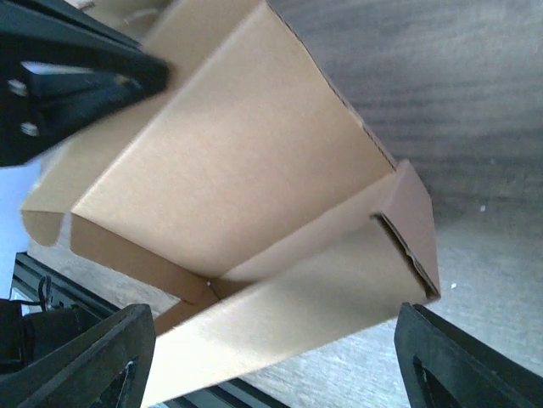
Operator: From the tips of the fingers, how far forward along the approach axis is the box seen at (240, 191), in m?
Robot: approx. 0.140 m
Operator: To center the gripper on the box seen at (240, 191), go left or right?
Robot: left
